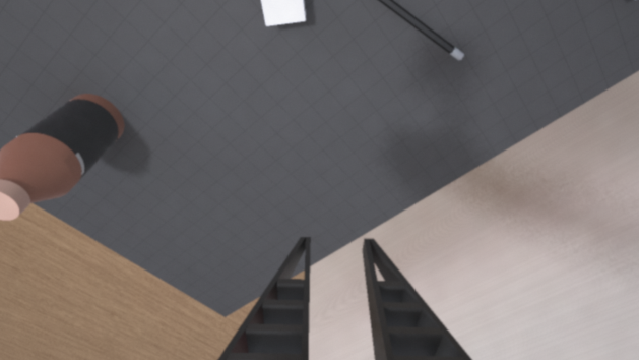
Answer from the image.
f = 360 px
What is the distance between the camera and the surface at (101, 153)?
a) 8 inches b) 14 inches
b) 14 inches
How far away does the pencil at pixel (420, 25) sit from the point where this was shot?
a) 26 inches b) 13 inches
b) 13 inches
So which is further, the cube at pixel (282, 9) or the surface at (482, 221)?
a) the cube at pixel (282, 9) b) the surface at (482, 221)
b) the surface at (482, 221)
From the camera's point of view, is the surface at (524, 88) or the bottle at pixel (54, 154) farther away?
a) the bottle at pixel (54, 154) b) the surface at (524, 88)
b) the surface at (524, 88)
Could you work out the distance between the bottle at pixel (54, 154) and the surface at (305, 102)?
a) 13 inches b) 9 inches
b) 9 inches
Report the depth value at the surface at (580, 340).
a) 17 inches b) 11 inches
a) 17 inches
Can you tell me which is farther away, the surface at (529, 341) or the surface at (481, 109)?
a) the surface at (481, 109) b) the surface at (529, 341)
b) the surface at (529, 341)
